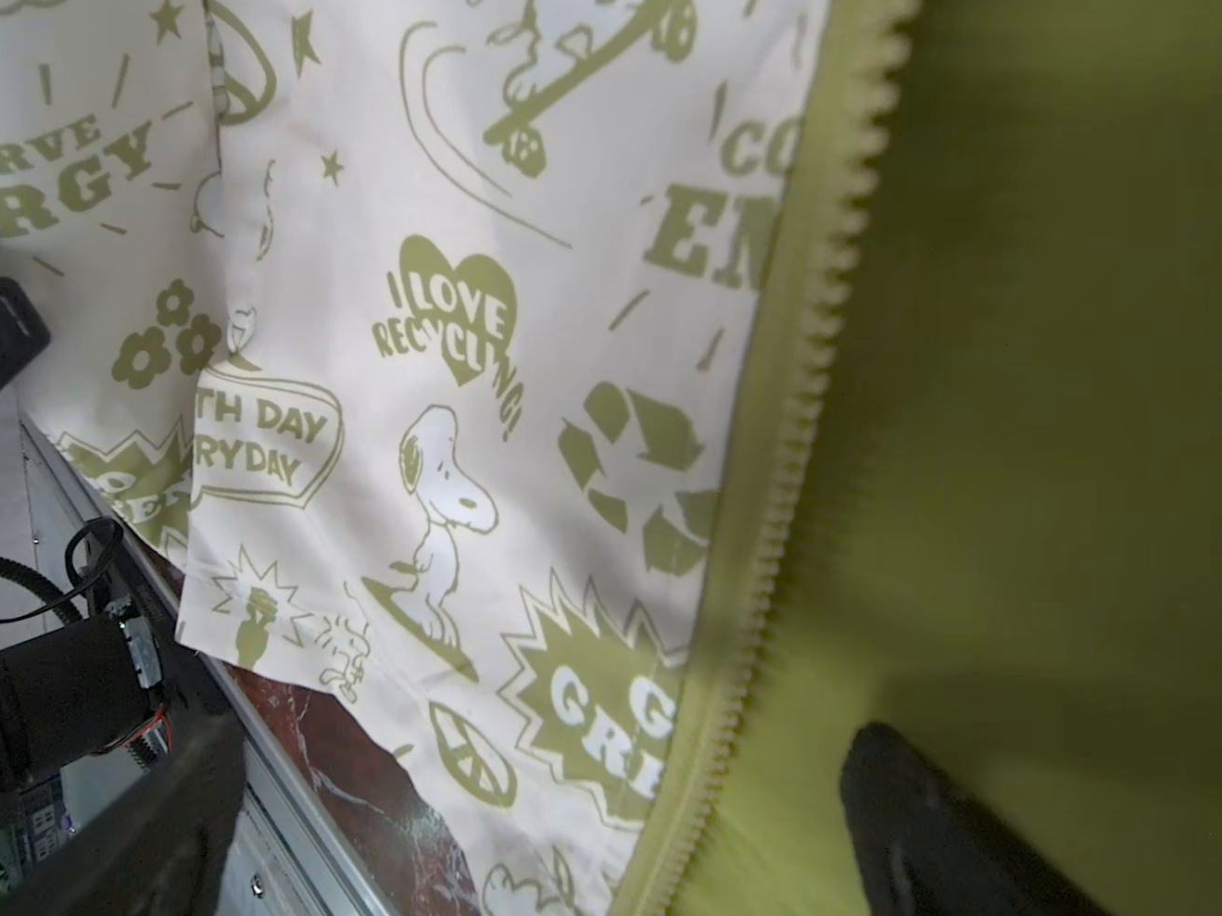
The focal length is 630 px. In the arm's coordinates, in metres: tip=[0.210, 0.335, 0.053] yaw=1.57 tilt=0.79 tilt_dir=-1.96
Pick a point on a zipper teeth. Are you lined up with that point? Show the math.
Zipper teeth: at (804, 409)
Where the gripper would land if it went straight down: (626, 669)
Error right in the image ≈ 0.032 m
Error up in the image ≈ 0.051 m
Image right, in the arm's axes = (cos(yaw), sin(yaw)) = (cos(1.57), sin(1.57)) = (0.001, 1.000)
Image up, in the arm's axes = (-sin(yaw), cos(yaw)) = (-1.000, 0.001)
Move = error right × image right + error up × image up = 0.032 × (0.001, 1.000) + 0.051 × (-1.000, 0.001) = (-0.051, 0.032) m
Target = tip + move = (0.210, 0.335) + (-0.051, 0.032) = (0.159, 0.367) m
Distance to move = √((-0.051)² + 0.032²) = 0.060 m
Lined up (within 0.02 m)? 0.060 ≥ 0.02, so no
